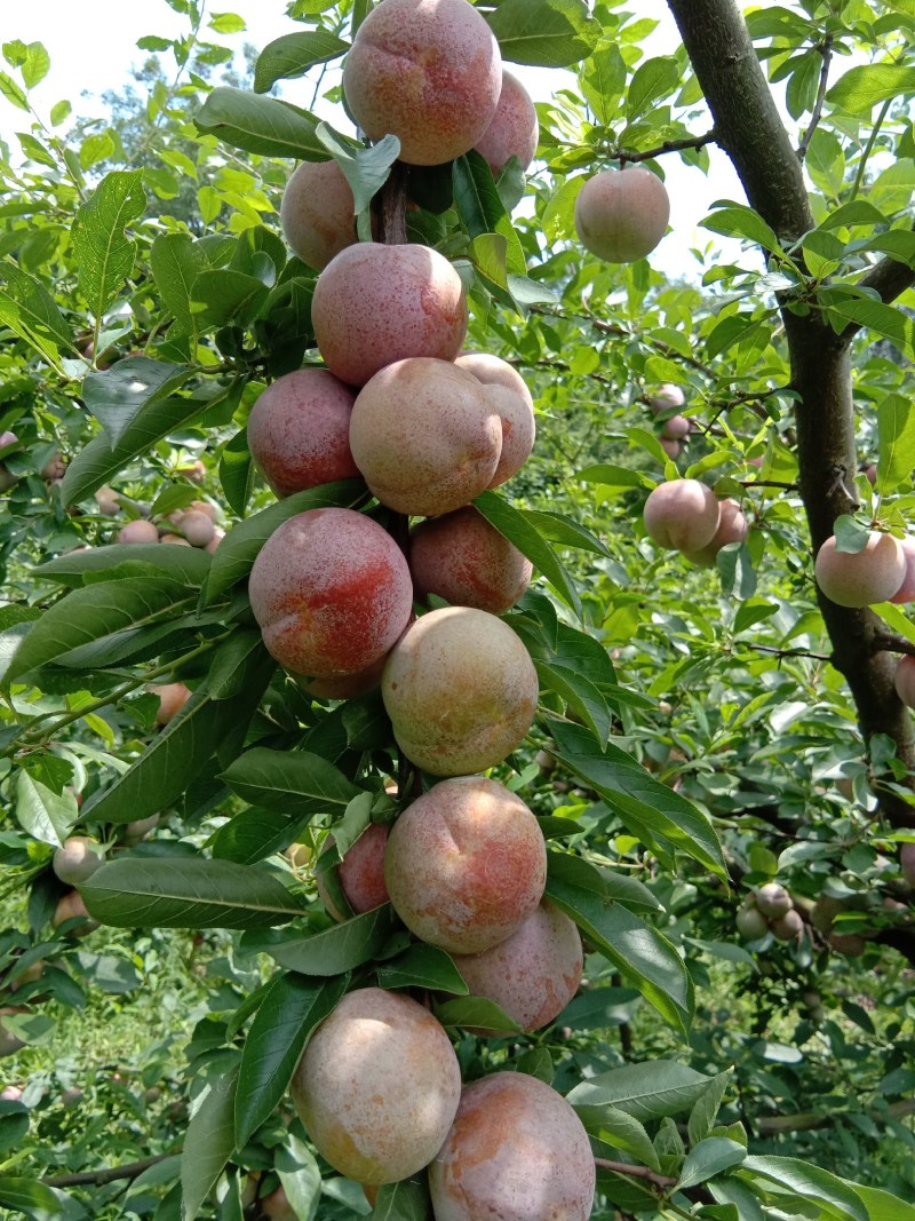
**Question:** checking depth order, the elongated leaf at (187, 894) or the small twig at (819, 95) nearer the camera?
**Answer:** The elongated leaf is nearer.

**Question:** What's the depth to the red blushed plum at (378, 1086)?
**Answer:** Roughly 396mm.

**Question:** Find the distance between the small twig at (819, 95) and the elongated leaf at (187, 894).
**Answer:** It comes to 574mm.

